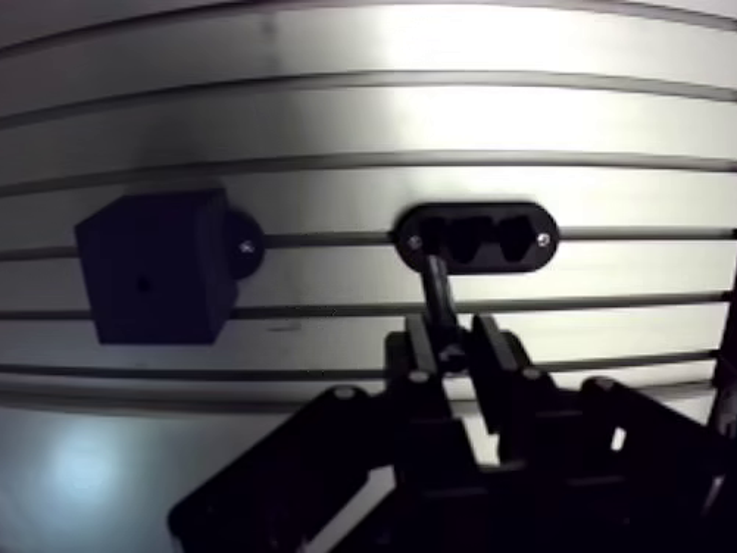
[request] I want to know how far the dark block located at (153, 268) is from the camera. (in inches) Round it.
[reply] 11 in
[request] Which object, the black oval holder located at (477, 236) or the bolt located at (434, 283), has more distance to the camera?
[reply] the black oval holder
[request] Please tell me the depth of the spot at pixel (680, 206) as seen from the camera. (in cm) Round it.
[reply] 34 cm
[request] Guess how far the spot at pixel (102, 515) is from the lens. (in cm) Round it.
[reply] 44 cm
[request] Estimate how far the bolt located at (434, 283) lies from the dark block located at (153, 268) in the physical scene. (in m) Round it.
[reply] 0.17 m
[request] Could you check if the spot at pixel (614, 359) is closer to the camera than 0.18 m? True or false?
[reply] false
